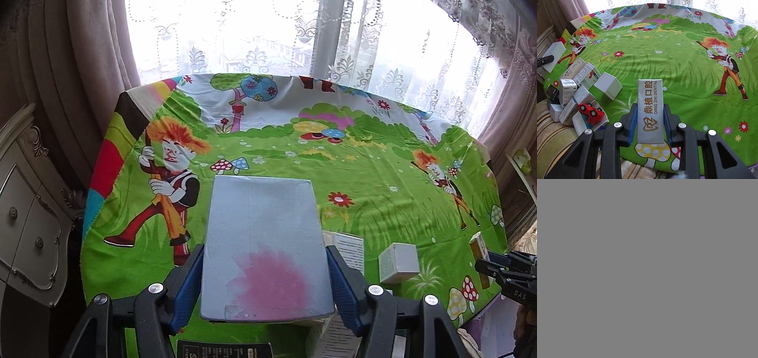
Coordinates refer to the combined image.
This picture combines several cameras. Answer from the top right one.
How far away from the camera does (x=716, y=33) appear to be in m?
0.302

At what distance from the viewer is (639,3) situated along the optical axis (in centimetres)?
48.0

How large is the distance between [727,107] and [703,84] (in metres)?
0.081

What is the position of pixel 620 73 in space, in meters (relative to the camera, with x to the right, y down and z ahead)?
(-0.071, -0.041, 0.259)

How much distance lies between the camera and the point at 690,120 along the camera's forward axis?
0.175 metres

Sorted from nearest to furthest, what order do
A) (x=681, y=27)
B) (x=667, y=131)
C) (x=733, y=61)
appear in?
(x=667, y=131) → (x=733, y=61) → (x=681, y=27)

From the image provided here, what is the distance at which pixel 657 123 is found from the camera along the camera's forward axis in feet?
0.361

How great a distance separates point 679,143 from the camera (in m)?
0.067

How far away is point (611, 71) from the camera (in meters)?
0.269

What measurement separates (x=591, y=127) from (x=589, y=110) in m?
0.039

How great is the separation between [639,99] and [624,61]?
7.53 inches

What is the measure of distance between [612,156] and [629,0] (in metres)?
0.752

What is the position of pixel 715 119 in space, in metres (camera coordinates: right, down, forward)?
(0.135, 0.065, 0.165)

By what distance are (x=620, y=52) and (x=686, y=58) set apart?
8.04 inches

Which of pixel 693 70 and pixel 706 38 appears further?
pixel 706 38

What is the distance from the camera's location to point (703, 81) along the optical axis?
213mm

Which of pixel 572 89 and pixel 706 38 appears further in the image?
pixel 706 38

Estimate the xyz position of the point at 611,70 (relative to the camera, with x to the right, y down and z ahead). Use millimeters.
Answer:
(-103, -53, 271)

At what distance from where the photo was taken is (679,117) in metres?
0.183

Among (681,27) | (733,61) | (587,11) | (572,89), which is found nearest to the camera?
(572,89)

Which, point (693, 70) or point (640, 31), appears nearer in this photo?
point (693, 70)

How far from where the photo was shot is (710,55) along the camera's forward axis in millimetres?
250

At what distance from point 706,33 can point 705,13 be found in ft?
0.563
